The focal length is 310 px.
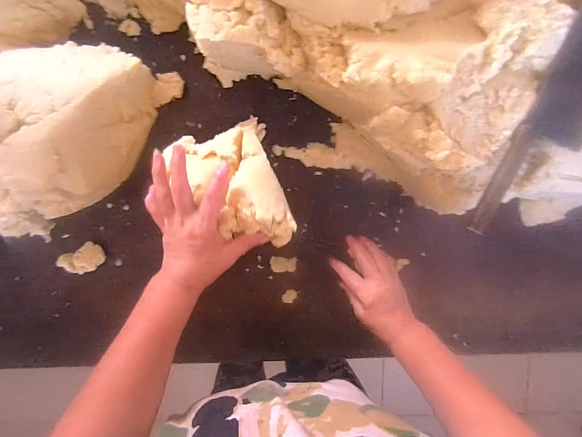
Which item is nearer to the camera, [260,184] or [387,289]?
[260,184]

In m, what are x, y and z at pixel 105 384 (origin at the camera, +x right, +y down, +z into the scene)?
(-0.192, 0.171, 0.307)

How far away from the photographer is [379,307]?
0.452m

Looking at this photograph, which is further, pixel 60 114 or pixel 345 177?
pixel 345 177

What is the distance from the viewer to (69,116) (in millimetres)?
360

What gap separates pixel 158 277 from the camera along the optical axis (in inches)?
14.12

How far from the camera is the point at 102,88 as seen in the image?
0.382m

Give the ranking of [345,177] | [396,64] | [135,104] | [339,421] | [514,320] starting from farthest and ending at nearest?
[514,320] > [345,177] > [135,104] > [396,64] > [339,421]

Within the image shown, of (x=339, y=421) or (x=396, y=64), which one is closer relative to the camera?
(x=339, y=421)

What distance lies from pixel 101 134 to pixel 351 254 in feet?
1.279

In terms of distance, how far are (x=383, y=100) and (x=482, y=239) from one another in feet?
1.294

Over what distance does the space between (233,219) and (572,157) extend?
0.423m

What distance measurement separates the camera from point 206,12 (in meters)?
0.371

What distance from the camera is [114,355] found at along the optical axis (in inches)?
12.67

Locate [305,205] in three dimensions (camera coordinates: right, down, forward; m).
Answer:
(0.023, -0.021, 0.515)

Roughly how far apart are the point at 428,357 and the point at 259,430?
24.9 cm

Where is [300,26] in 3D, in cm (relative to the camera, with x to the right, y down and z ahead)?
(0.9, -22.0, 36.9)

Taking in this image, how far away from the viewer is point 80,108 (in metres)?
0.366

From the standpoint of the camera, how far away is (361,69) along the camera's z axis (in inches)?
13.72

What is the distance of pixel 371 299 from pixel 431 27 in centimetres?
34.3

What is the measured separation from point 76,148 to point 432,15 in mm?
437

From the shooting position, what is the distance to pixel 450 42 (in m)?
0.353

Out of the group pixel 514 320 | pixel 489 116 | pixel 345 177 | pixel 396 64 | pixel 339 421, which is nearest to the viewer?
pixel 339 421
